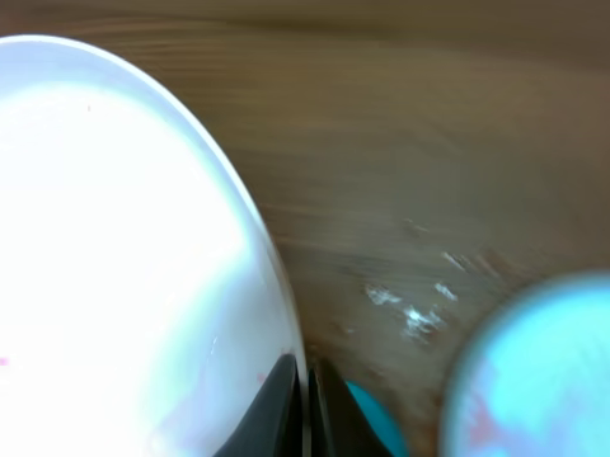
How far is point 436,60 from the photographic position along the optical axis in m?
0.282

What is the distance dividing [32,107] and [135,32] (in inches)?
8.66

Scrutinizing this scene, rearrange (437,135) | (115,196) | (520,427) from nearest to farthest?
(115,196) < (520,427) < (437,135)

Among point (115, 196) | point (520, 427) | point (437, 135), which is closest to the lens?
point (115, 196)

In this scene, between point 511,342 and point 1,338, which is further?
point 511,342

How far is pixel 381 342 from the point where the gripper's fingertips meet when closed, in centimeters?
15.8

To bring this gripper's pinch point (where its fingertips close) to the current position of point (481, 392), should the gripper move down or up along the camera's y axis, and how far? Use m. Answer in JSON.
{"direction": "down", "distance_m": 0.058}

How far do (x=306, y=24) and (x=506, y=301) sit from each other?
0.231 meters

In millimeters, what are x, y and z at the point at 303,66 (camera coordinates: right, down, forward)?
(-1, -115, 292)

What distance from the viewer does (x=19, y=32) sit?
32.8 cm

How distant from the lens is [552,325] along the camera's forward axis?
0.769 feet

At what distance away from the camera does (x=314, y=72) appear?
0.950 feet

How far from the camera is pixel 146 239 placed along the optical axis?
0.123 m

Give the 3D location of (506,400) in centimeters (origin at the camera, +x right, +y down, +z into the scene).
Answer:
(11.2, 9.6, 22.9)

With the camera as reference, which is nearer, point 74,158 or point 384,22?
point 74,158

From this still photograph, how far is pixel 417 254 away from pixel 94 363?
18.5cm

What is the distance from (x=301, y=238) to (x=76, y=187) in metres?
0.152

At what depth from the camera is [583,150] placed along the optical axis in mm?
256

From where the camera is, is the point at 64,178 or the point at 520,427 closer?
the point at 64,178

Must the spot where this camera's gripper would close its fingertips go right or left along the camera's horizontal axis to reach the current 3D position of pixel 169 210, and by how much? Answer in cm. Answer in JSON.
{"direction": "left", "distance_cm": 3.9}

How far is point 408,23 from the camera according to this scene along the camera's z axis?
28.3 centimetres

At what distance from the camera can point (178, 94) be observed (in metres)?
0.299

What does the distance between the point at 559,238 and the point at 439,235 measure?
0.071 meters

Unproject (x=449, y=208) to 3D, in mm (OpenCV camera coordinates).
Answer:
(90, -12, 257)

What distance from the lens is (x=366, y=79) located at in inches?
11.18

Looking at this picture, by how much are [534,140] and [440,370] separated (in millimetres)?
156

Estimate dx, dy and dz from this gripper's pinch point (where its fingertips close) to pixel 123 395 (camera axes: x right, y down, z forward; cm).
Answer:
(-5.5, 1.7, 3.2)
